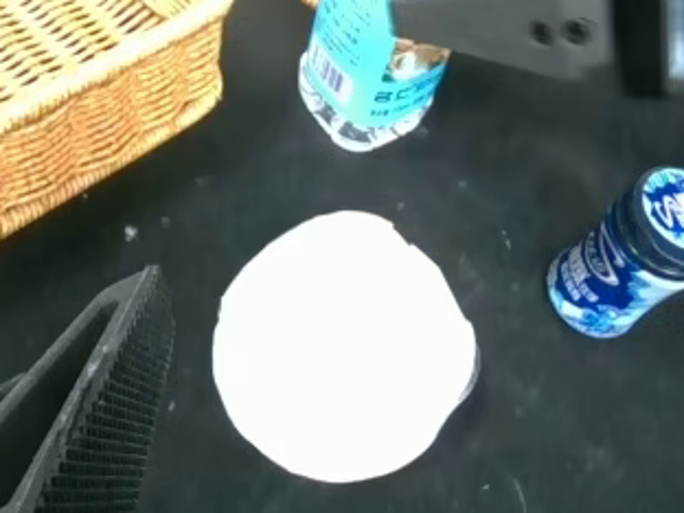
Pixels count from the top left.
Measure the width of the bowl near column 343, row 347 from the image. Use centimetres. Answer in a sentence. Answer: The bowl near column 343, row 347 is approximately 10.3 centimetres in width.
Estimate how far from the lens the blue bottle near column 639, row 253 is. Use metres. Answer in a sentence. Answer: The z-distance from the camera to the blue bottle near column 639, row 253 is 0.285 metres.
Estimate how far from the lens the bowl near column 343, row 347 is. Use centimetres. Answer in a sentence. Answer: The distance between the lens and the bowl near column 343, row 347 is 27.8 centimetres.
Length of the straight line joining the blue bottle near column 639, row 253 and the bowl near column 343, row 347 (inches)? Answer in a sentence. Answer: Between the blue bottle near column 639, row 253 and the bowl near column 343, row 347, the distance is 4.9 inches.
